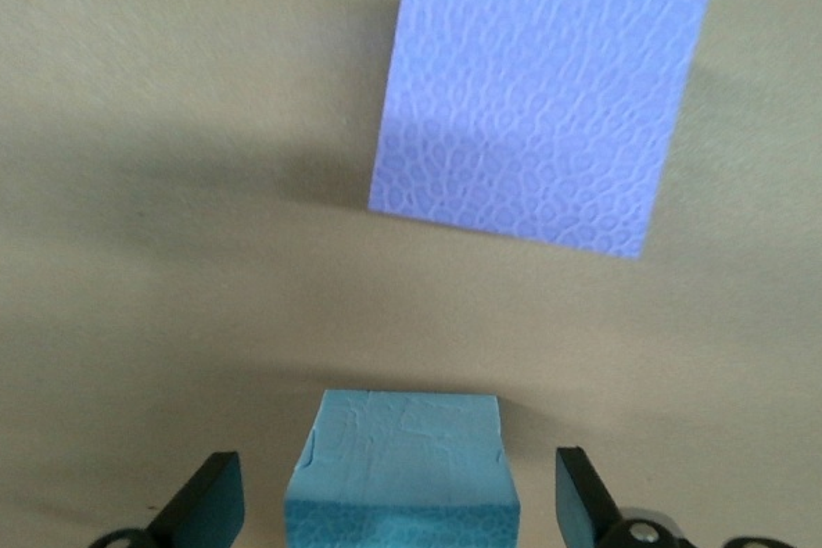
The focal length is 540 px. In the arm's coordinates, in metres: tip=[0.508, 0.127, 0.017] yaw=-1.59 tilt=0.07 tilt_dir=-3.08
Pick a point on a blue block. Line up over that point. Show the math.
Blue block: pixel (402, 514)
Spot straight below the gripper: (401, 476)
Offset right in the picture ~ 0.002 m
Offset up in the picture ~ 0.010 m (measured in the arm's xy plane; from this camera angle, the point appears below the landing spot)
Picture right, in the arm's axes = (cos(yaw), sin(yaw)) = (cos(-1.59), sin(-1.59)) = (-0.019, -1.000)
Picture up, in the arm's axes = (-sin(yaw), cos(yaw)) = (1.000, -0.019)
Move = offset right * picture right + offset up * picture up = 0.002 * (-0.019, -1.000) + 0.010 * (1.000, -0.019) = (0.010, -0.002) m
Target = tip + move = (0.508, 0.127) + (0.010, -0.002) = (0.518, 0.125) m
Distance to move = sqrt(0.010**2 + (-0.002)**2) = 0.010 m
Lined up to begin with (within 0.02 m)? 0.010 < 0.02, so yes
